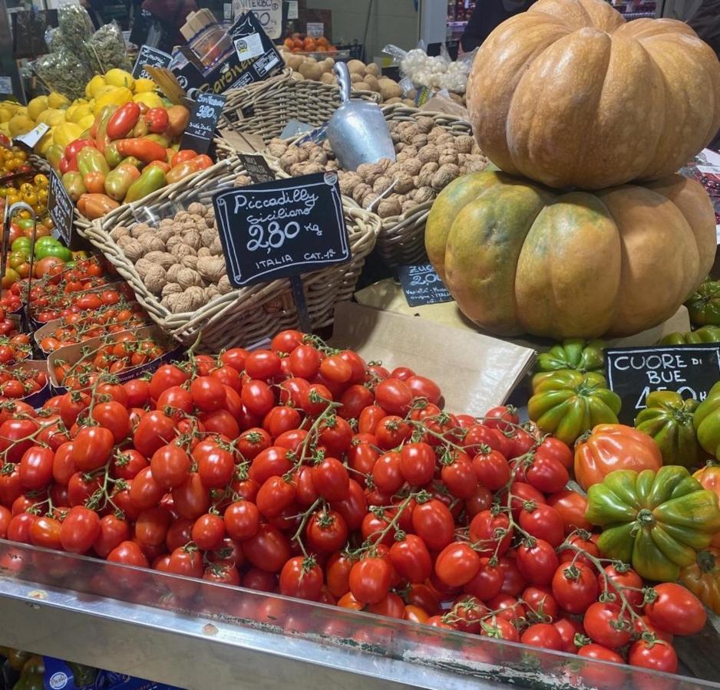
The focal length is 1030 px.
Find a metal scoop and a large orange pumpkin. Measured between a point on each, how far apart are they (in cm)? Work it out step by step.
Metal scoop: pixel (358, 129), depth ≈ 174.2 cm
Large orange pumpkin: pixel (570, 253), depth ≈ 130.9 cm
Difference in the image plane ≈ 36.7 cm
Depth difference = 174.2 - 130.9 = 43.3 cm
Straight-line distance = √(difference in the image plane² + depth difference²) = √(36.7² + 43.3²) = 56.8 cm
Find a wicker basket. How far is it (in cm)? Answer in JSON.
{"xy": [242, 302], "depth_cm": 135.6}
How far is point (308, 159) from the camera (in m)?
1.781
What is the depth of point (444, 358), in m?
1.369
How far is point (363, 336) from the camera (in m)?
1.453
